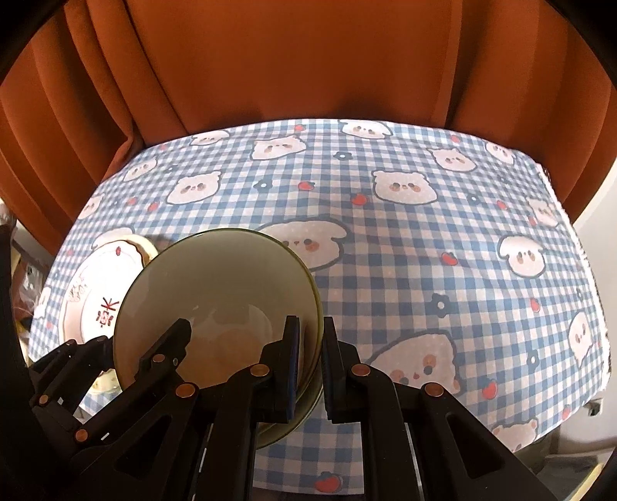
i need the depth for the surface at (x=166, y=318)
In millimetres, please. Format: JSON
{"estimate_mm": 133}

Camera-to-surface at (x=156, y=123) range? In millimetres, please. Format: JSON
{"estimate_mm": 407}

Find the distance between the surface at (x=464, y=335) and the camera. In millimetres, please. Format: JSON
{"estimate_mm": 203}

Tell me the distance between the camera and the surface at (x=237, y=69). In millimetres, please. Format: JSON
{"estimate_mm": 331}

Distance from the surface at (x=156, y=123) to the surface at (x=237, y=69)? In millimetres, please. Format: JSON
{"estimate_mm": 240}

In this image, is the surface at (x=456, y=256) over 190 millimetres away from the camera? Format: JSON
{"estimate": true}

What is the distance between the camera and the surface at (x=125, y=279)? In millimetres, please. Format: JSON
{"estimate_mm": 227}

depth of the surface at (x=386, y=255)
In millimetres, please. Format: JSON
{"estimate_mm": 259}

